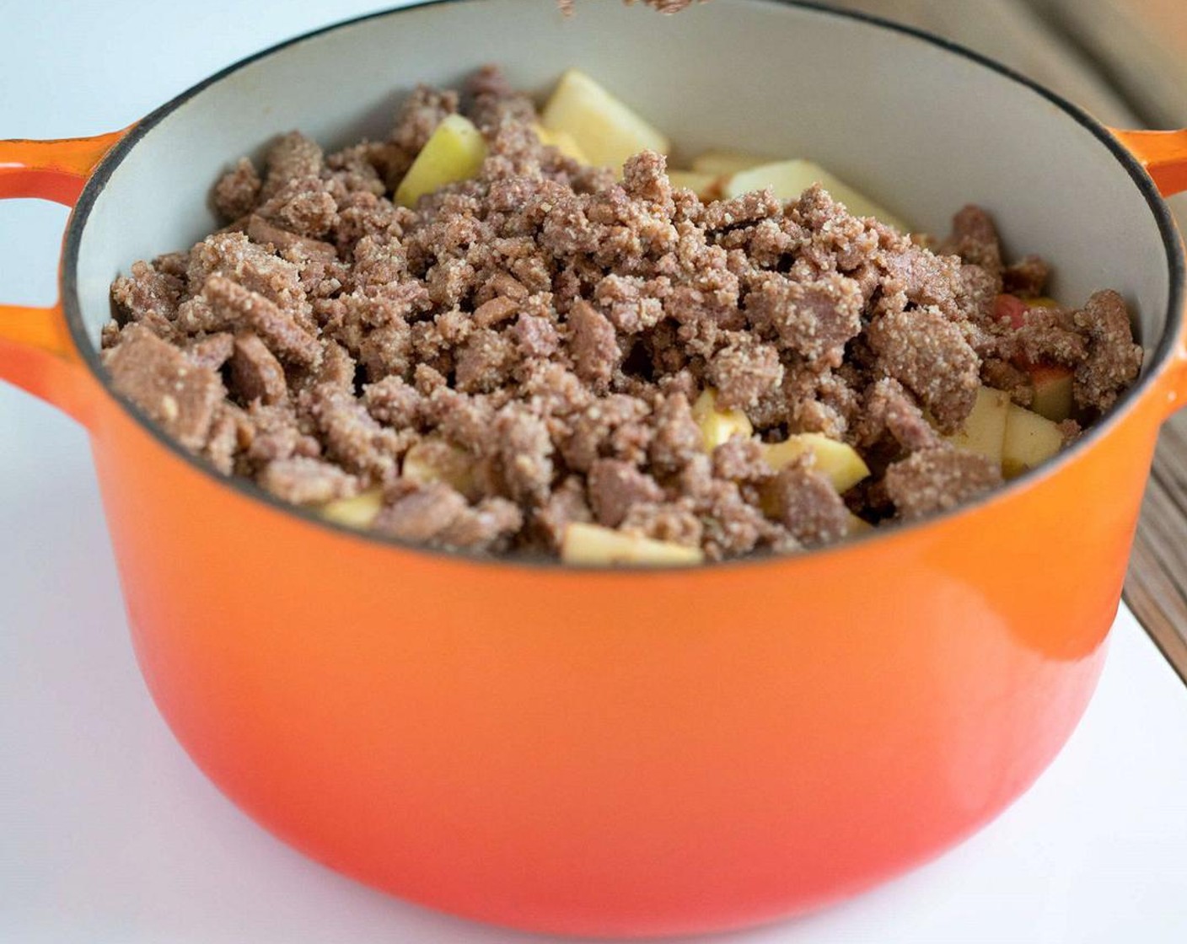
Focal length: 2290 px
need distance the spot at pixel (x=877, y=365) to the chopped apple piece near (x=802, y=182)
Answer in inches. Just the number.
4
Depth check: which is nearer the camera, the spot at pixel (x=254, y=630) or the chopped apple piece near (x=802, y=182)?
spot at pixel (x=254, y=630)
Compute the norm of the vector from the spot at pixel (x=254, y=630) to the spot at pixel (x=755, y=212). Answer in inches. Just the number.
6
